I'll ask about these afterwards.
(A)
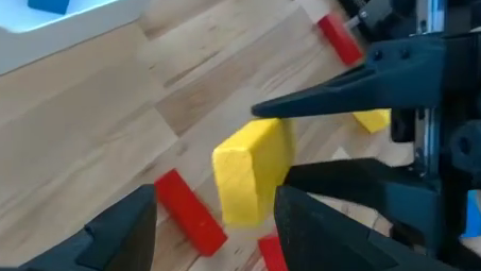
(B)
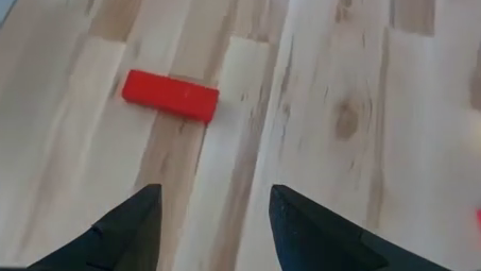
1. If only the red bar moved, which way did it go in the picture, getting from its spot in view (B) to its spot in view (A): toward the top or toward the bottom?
Toward the bottom
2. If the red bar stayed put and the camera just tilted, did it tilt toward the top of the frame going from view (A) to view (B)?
No
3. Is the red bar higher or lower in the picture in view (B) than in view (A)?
Higher
